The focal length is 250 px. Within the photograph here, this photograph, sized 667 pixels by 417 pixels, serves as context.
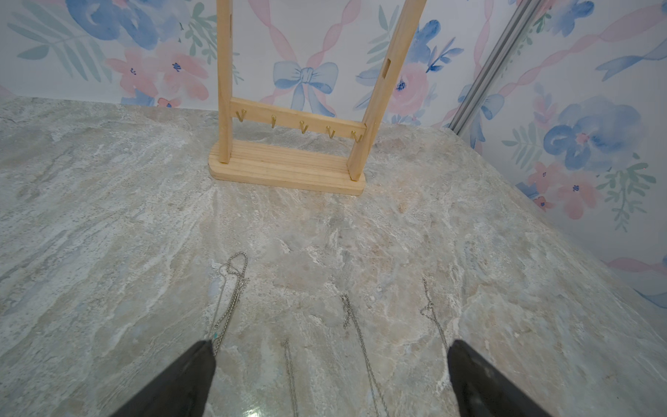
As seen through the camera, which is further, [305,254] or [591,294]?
[591,294]

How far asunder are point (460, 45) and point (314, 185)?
0.531 metres

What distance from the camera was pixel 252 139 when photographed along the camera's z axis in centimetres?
44.7

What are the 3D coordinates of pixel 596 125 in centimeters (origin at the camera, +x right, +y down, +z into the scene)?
(53.7, -15.9, 51.0)

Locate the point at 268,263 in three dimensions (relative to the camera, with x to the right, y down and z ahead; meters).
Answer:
(-0.076, 0.060, 0.288)

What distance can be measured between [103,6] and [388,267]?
534mm

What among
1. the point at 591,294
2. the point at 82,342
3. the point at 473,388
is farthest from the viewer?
the point at 591,294

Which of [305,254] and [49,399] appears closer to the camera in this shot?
[49,399]

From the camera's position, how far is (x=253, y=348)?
226mm

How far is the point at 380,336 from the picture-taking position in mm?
264

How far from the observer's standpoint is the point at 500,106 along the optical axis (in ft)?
2.201

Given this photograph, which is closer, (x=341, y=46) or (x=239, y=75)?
(x=239, y=75)

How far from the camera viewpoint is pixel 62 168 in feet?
0.989

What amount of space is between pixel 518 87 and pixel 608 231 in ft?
1.197

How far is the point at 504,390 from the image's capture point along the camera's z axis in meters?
0.067

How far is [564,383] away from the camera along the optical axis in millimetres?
283

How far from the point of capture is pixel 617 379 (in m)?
0.306

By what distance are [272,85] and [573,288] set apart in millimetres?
637

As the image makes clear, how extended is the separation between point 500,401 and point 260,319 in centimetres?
22.0

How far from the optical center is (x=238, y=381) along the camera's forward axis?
8.16 inches

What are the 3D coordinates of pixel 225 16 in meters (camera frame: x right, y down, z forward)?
(-0.120, -0.200, 0.274)

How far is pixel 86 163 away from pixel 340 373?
1.278 ft

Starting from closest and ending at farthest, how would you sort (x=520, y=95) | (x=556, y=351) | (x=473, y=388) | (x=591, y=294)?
1. (x=473, y=388)
2. (x=556, y=351)
3. (x=591, y=294)
4. (x=520, y=95)
